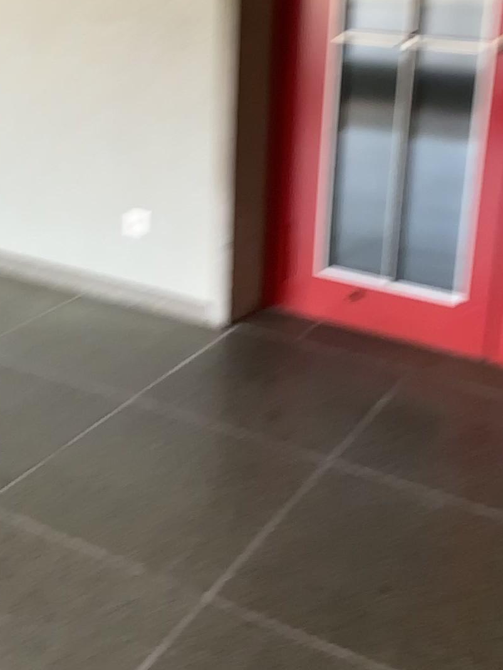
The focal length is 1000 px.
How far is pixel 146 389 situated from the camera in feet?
10.6

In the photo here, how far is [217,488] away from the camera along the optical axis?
8.93 ft

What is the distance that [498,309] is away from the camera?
11.5 ft

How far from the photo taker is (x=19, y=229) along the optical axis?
412 centimetres

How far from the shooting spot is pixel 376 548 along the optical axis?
2.51 m

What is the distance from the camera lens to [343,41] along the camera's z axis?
342 cm

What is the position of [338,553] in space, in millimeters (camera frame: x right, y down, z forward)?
(209, 523, 2491)

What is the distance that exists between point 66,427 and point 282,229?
4.04ft

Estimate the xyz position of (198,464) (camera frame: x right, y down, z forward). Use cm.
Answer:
(-15, 36, 282)

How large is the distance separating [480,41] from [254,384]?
1.32 metres

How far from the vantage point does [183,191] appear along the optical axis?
3.67m

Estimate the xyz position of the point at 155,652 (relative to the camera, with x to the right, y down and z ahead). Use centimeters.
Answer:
(-20, 65, 215)

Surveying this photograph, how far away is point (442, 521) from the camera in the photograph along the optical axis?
2.63 m

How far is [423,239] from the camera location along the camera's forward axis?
3532 millimetres

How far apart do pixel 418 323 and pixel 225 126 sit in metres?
0.99
